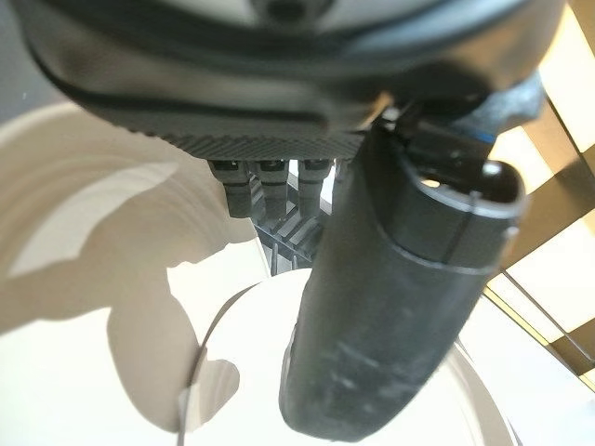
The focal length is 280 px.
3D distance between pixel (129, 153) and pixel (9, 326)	0.11 metres
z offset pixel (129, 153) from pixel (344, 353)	0.11 metres
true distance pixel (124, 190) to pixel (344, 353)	0.17 metres
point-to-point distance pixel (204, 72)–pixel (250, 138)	0.03 metres
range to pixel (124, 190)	0.17 metres
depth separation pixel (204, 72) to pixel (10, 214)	0.08 metres
